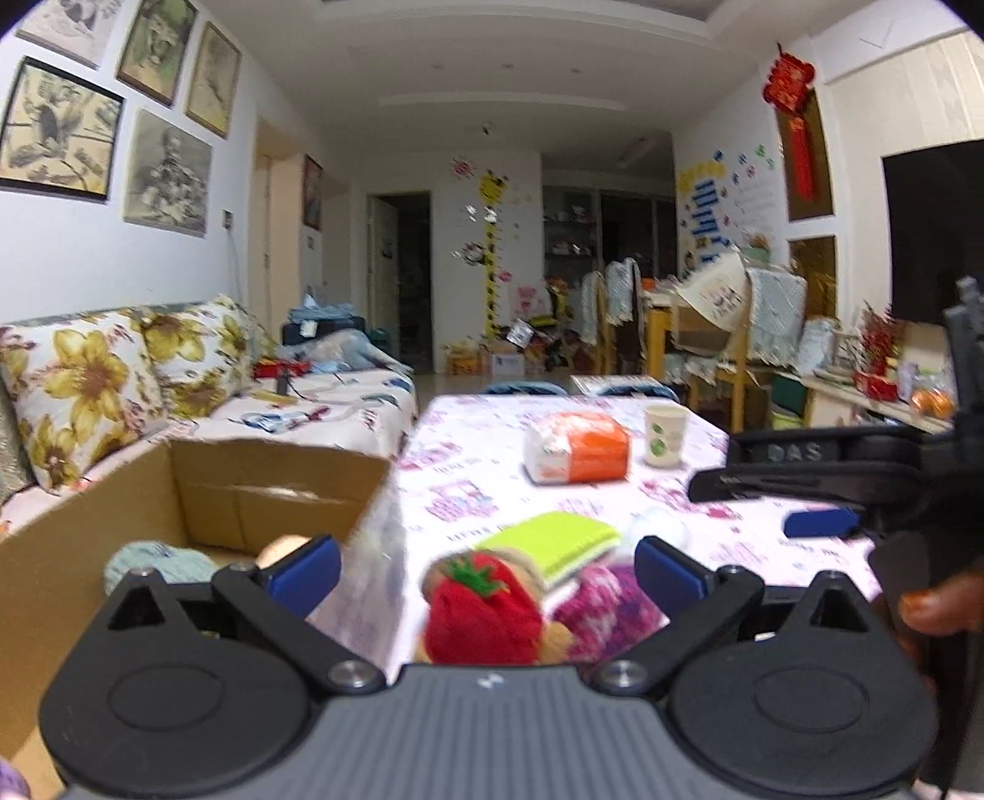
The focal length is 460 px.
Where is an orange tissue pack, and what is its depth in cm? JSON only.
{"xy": [572, 445], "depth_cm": 46.2}
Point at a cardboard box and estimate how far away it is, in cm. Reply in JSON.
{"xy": [220, 498], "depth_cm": 27.2}
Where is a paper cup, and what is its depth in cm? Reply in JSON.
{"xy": [668, 418], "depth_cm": 50.1}
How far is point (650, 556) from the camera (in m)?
0.116
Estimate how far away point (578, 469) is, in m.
0.464
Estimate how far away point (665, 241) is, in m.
3.757
